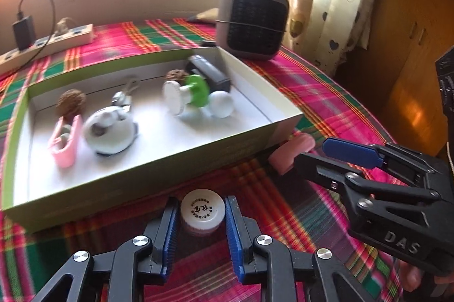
Input: If the camera focused exactly on the grey fan heater, would the panda toy be blurred because it lies in front of the focus or behind the focus?
[A] behind the focus
[B] in front of the focus
Output: [B] in front of the focus
Input: If every pixel's x is replaced by the image width minus x, which side of the green-and-white spool does the panda toy land on, left or right?
[A] right
[B] left
Output: [A] right
Input: Suppose the green-and-white spool and the panda toy swapped spots. In the image, which side of the green-and-white spool would the panda toy then be on: left or right?
[A] left
[B] right
Output: [B] right
Input: If depth keying removed only the more distant of the grey fan heater and the pink clip, would the pink clip stay in the picture?
[A] yes
[B] no
Output: [A] yes
